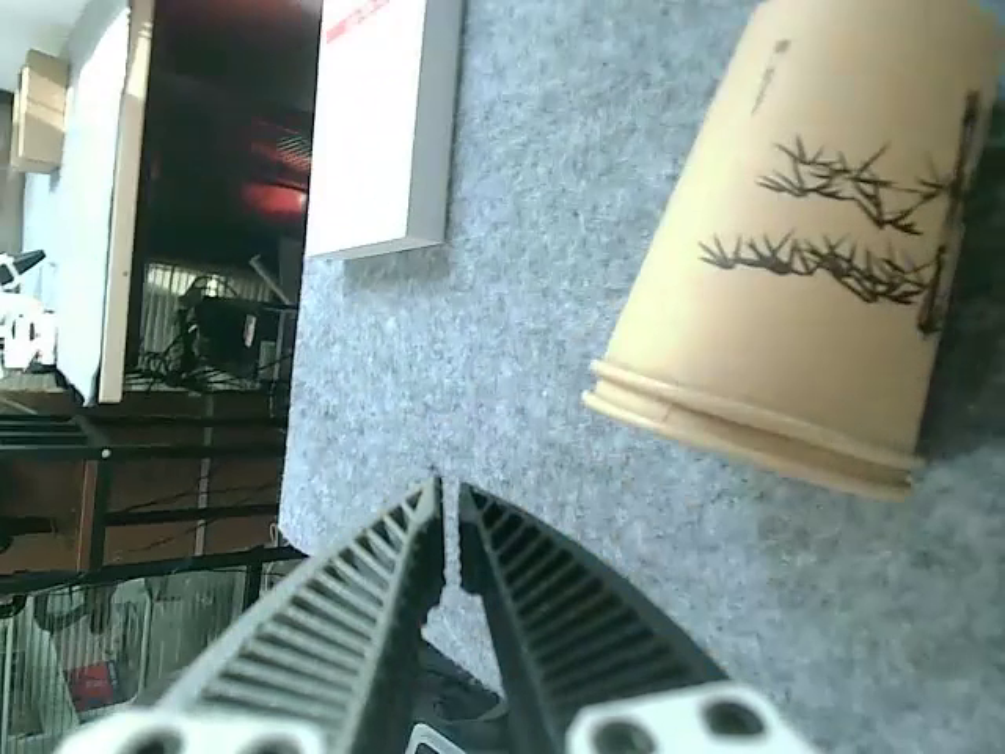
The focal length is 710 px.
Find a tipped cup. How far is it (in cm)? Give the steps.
Location: (800, 299)
Opposite edges: (680, 175), (957, 261)
Apparent size = √((957 − 680)² + (261 − 175)²) = 290 px
True size ≈ 5.3 cm
Distance = focal length × true size / apparent size = 710 × 5.3 / 290 = 13.0 cm
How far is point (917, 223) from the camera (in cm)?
12.4
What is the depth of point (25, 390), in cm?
146.7
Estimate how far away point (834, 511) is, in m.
0.181
